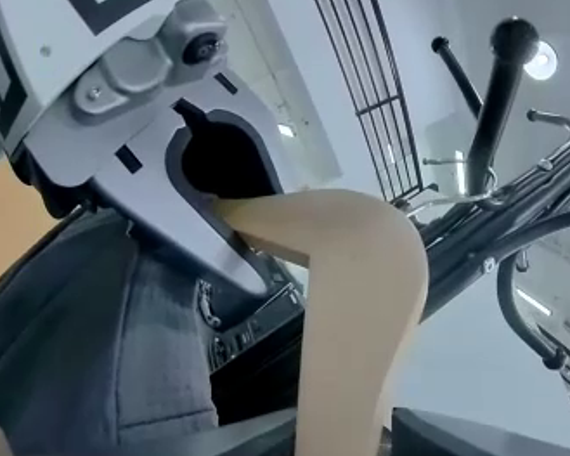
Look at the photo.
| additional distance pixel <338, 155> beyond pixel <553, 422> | 2.5m |
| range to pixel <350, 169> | 3.5m |
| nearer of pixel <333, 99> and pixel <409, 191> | pixel <333, 99> |
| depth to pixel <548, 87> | 2.6m |
